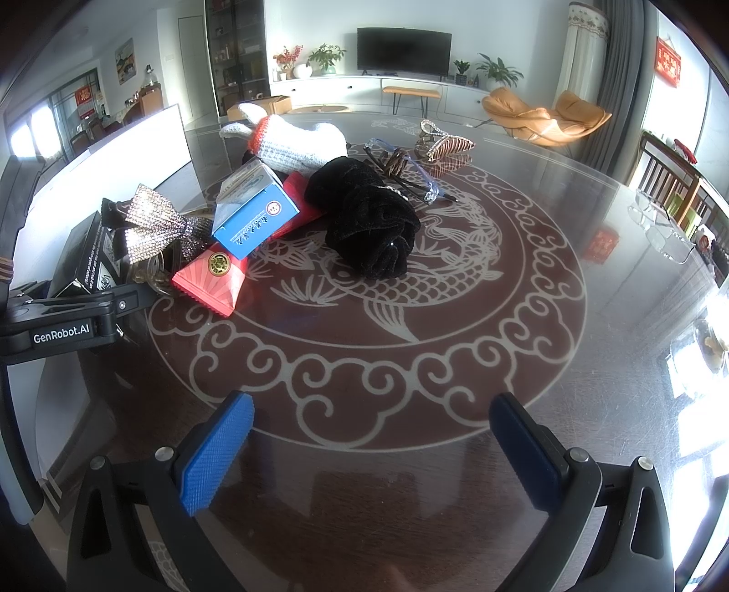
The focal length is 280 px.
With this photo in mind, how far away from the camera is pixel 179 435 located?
4.08 inches

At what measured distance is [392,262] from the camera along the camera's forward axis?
0.484ft

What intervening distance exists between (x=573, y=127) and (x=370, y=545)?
2221mm

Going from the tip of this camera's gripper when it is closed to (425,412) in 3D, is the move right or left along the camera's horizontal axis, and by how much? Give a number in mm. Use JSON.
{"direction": "right", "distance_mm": 24}

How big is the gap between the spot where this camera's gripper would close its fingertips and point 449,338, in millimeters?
48

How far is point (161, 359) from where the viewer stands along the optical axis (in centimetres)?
12.8

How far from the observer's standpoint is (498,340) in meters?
0.14

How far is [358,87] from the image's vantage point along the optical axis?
79.49 inches

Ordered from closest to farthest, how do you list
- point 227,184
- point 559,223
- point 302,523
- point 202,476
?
point 202,476 < point 302,523 < point 227,184 < point 559,223

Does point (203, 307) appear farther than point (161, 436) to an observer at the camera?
Yes

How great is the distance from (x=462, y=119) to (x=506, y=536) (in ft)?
9.19

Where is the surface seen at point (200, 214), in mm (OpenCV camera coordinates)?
(-155, -90, 212)

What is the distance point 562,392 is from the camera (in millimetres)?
119

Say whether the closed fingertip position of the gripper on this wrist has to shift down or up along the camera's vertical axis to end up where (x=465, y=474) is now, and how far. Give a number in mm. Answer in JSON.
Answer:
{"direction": "down", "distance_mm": 31}

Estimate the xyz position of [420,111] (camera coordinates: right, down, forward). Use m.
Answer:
(0.464, -1.831, 2.040)

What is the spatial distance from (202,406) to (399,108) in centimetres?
275.8

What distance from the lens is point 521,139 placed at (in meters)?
1.35

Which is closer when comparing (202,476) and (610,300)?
(202,476)

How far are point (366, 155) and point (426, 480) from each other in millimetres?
303

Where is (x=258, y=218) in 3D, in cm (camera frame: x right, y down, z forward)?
(-5.3, -4.6, 12.3)

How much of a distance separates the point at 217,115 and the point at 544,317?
384.5cm

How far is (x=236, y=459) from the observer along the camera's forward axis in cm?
10.1

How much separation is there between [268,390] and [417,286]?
9.9 centimetres

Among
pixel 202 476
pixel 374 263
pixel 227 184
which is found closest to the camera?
pixel 202 476

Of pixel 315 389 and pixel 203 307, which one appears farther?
pixel 203 307

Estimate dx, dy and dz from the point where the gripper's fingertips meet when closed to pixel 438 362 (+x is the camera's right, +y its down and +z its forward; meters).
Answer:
(0.032, -0.013, 0.002)

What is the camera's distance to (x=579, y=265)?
0.593 feet
